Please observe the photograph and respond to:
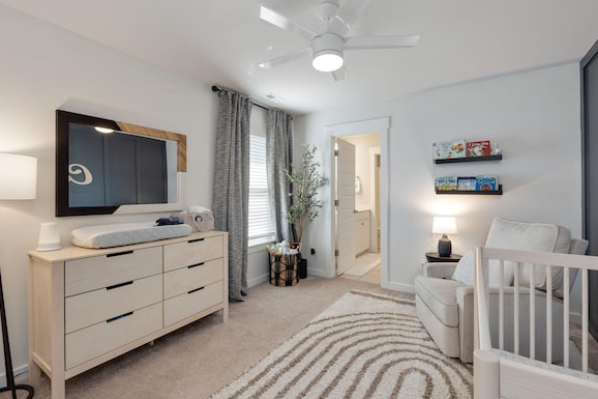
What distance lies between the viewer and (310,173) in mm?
4159

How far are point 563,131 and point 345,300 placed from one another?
268 centimetres

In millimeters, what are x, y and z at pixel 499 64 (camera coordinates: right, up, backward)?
(1863, 1254, -2639)

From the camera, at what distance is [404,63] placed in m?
2.60

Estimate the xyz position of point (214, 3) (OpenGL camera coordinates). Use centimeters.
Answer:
(-53, 123, -179)

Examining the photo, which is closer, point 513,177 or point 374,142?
point 513,177

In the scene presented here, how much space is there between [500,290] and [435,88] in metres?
2.53

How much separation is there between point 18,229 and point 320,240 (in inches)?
126

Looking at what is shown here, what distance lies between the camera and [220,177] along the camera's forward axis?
3154 mm

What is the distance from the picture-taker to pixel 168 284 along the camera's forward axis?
226 cm

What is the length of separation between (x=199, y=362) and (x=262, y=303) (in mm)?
1130

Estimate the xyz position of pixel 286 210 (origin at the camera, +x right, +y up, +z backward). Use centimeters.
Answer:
(-18, -16, -408)

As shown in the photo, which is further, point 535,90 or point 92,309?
point 535,90

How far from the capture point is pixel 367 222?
5896mm

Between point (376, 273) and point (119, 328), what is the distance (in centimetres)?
340

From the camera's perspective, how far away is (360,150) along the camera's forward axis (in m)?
5.99

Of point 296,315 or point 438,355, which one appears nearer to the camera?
point 438,355

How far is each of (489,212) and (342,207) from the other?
1.89 m

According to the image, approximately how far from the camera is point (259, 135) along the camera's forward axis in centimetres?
380

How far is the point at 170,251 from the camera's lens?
7.46ft

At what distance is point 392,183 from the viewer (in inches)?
140

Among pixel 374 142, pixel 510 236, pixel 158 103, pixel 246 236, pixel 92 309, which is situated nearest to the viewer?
pixel 92 309

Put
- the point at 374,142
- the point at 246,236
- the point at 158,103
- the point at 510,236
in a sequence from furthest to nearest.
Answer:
the point at 374,142
the point at 246,236
the point at 158,103
the point at 510,236
